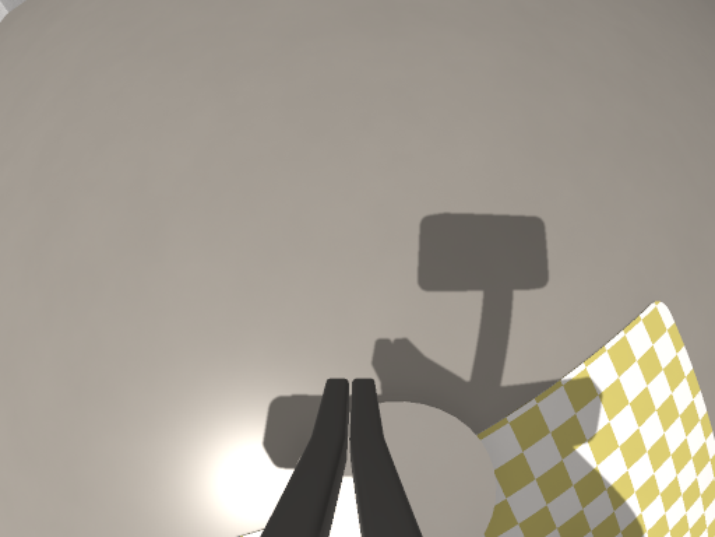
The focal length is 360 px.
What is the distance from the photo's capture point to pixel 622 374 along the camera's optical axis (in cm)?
15.8

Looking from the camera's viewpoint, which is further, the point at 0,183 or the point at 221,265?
the point at 0,183

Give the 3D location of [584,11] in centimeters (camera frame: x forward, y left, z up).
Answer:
(27.0, -25.0, 28.3)

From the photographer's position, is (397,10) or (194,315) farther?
(397,10)

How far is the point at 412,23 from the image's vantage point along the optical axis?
0.245 meters

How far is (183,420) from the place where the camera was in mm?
156

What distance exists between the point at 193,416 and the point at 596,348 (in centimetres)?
21.6

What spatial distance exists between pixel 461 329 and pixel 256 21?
0.945ft

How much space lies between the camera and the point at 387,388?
0.162 m

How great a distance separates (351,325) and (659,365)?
18.9 cm

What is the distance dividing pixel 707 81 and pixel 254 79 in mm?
521

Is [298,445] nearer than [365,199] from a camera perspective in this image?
Yes

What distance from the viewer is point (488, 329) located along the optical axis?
170 millimetres

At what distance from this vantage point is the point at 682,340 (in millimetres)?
162

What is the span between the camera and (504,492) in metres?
0.142

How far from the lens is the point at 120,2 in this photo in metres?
0.290

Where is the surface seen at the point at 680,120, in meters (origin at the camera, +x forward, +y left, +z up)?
(0.223, -0.307, 0.140)
